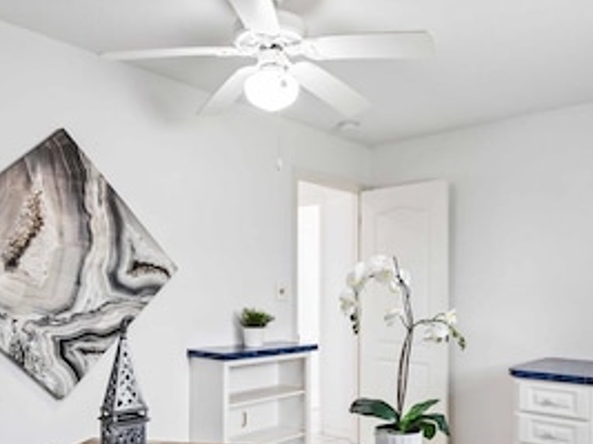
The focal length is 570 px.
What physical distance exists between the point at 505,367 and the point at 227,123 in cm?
256

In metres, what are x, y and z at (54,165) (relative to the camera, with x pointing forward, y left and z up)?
(2.88, 1.18, 0.25)

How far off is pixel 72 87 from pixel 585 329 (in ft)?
11.0

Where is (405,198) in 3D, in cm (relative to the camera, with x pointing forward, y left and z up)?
(442, -85, 15)

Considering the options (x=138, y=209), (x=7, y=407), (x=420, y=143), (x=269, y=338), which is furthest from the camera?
(x=420, y=143)

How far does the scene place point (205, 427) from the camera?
3.27m

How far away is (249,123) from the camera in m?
3.94

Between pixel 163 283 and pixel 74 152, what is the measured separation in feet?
2.77

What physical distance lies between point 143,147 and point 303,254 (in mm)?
3169

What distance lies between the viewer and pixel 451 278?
14.0 ft

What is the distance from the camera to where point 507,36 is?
283 cm

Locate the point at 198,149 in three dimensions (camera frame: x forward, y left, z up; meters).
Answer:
(3.61, 0.59, 0.41)

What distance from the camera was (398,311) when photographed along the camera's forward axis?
5.71ft

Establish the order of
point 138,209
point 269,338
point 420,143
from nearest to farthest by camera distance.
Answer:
point 138,209 < point 269,338 < point 420,143

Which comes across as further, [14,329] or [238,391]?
[238,391]

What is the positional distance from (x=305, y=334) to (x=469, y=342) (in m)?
2.02

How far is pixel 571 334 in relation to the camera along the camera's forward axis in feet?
11.9

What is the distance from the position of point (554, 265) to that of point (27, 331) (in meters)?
3.20

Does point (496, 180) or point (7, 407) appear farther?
point (496, 180)

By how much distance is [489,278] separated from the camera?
4064mm

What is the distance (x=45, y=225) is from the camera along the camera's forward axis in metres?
2.80

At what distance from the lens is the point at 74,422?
2.79 meters

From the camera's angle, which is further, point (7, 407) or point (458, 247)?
point (458, 247)
